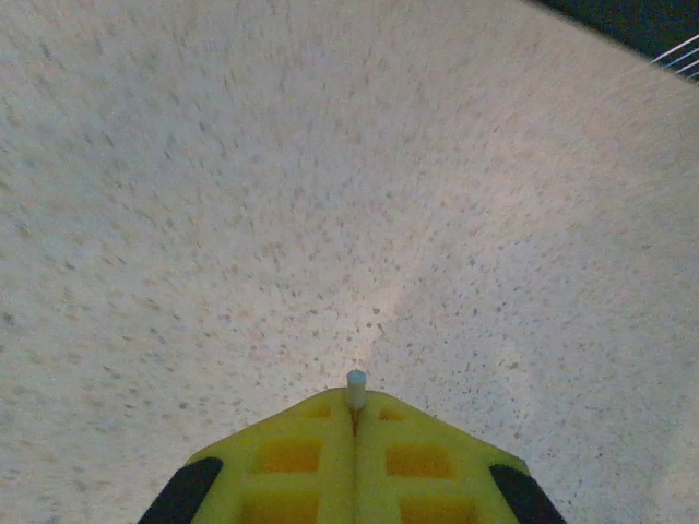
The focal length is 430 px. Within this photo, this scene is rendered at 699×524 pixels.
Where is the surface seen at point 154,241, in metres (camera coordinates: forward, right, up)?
(0.199, -0.092, 0.009)

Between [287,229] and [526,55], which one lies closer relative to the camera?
[287,229]

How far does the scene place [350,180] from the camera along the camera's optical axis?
0.811 ft

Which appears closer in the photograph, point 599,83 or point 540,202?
point 540,202

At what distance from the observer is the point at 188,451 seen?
0.19 m

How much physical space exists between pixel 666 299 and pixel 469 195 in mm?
222

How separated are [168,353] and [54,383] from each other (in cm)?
4.6

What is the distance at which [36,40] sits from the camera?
0.622 feet

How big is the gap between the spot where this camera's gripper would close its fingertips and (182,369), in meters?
0.13

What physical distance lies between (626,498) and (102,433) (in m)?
0.35

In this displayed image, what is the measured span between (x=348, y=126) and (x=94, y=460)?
0.689ft

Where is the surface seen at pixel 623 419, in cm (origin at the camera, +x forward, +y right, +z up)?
(31.8, 20.7, -12.0)

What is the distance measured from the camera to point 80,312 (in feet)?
0.60

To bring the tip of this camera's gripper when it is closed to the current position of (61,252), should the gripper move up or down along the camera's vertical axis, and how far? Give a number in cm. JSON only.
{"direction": "up", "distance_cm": 3.8}

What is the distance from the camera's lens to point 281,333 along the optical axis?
0.22 meters

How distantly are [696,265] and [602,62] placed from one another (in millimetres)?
204

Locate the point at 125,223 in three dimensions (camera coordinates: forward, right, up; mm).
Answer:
(195, -104, 18)

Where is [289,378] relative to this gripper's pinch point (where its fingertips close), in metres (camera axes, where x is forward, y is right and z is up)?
(0.124, -0.032, -0.026)

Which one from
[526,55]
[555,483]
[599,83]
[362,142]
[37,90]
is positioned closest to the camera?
[37,90]

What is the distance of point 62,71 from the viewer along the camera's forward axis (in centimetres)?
19.2

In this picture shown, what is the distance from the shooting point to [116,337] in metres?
0.19

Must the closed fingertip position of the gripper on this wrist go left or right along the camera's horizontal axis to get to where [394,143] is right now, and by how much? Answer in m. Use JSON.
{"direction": "right", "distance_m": 0.027}

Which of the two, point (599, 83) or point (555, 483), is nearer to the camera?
point (555, 483)

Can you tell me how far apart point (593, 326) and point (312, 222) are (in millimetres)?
232

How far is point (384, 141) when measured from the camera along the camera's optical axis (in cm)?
26.1

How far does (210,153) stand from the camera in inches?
8.49

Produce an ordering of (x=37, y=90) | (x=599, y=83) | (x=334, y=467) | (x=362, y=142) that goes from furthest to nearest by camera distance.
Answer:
(x=599, y=83) > (x=362, y=142) > (x=37, y=90) > (x=334, y=467)
